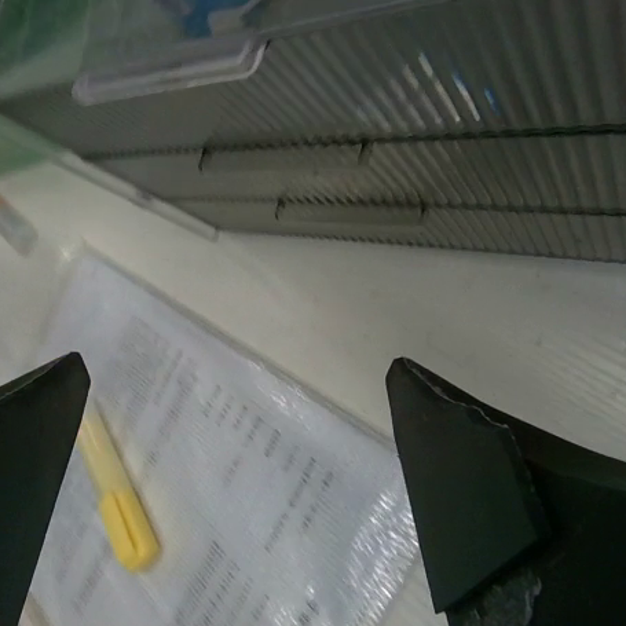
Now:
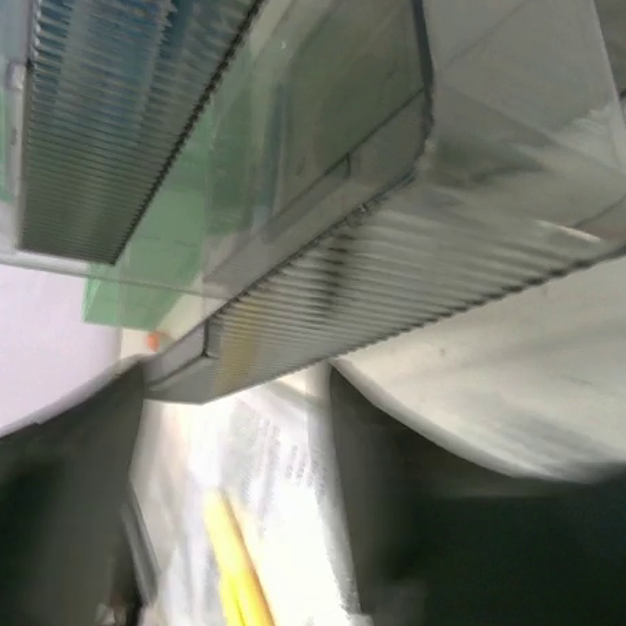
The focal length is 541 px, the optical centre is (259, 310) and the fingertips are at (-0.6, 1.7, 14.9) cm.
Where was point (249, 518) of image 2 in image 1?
[139, 440]
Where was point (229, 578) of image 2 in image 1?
[113, 497]
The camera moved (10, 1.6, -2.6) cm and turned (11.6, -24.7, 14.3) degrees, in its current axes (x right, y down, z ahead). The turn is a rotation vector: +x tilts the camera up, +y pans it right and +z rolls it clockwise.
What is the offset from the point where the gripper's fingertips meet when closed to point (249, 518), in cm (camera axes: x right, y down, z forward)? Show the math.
In image 1: (139, 440)
Lens distortion: small
Corrected for the turn = (139, 440) rotated by (-11.6, 24.7, -14.3) degrees = (429, 564)
Shift in x = 429 − 249 = 180 px
Pixels from centre = 429 − 259 = 170 px
Depth = (focal length × move right − pixels from centre × move ahead) ÷ shift = (541 × 10 − 170 × (-2.6)) ÷ 180 = (5410 − (-442)) ÷ 180 = 5852 ÷ 180 = 32.5 cm
Right of the camera = (x − centre x) × depth ÷ focal length = (249 − 259) × 32.5 ÷ 541 = -0.6 cm
Down from the camera = (y − centre y) × depth ÷ focal length = (518 − 310) × 32.5 ÷ 541 = 12.5 cm
Offset = (right, down, depth) − fingertips = (-0.6, 12.5, 32.5) − (-0.6, 1.7, 14.9) = (0.0, 10.8, 17.6) cm
Between the fingers? no
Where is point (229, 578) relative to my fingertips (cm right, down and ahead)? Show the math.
In image 1: (113, 497)
Lens distortion: small
Corrected for the turn = (113, 497) rotated by (-11.6, 24.7, -14.3) degrees = (417, 634)
Shift in x = 417 − 229 = 188 px
Pixels from centre = 417 − 259 = 158 px
Depth = (focal length × move right − pixels from centre × move ahead) ÷ shift = (541 × 10 − 158 × (-2.6)) ÷ 188 = (5410 − (-410.8)) ÷ 188 = 5820.8 ÷ 188 = 31.0 cm
Right of the camera = (x − centre x) × depth ÷ focal length = (229 − 259) × 31.0 ÷ 541 = -1.7 cm
Down from the camera = (y − centre y) × depth ÷ focal length = (578 − 310) × 31.0 ÷ 541 = 15.4 cm
Offset = (right, down, depth) − fingertips = (-1.7, 15.4, 31.0) − (-0.6, 1.7, 14.9) = (-1.1, 13.7, 16.1) cm
Between the fingers? no
